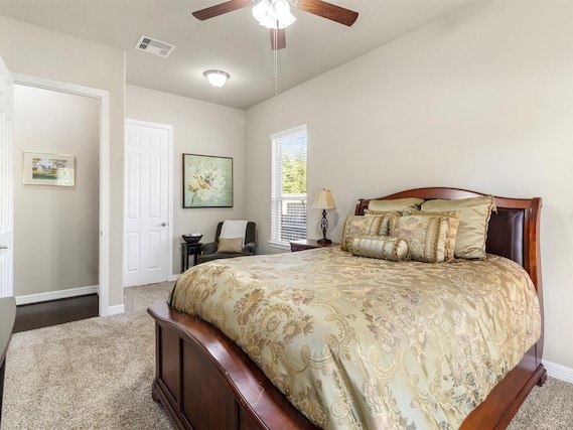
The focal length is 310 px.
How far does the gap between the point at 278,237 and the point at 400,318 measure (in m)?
3.77

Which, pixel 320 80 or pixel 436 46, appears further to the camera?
pixel 320 80

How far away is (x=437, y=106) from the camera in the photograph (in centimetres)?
278

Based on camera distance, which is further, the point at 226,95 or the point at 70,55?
the point at 226,95

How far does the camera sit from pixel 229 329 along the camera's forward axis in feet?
4.39

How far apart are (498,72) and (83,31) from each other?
3.75 m

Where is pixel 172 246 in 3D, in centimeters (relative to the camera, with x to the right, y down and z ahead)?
(-173, 48, 487)

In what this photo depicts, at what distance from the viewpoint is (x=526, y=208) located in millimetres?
2135

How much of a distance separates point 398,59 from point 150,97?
342 cm

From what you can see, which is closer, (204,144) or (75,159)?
(75,159)

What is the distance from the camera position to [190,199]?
5.00 meters

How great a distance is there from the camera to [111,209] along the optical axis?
3400mm

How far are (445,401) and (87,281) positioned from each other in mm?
4575

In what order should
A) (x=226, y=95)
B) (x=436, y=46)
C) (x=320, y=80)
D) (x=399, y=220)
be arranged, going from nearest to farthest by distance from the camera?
1. (x=399, y=220)
2. (x=436, y=46)
3. (x=320, y=80)
4. (x=226, y=95)

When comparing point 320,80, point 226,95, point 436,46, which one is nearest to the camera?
point 436,46

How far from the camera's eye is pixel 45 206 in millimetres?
4028

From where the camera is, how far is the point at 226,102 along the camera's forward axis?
5103 millimetres

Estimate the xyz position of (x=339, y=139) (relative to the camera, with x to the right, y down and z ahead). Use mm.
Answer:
(641, -900, 3717)

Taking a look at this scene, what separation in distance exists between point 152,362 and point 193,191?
3048 millimetres

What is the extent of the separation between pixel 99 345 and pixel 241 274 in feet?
6.22

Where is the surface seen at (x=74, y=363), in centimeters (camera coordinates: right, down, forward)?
(-157, 110, 239)

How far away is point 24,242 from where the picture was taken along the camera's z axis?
3.91 m

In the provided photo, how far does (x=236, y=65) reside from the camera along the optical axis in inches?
148
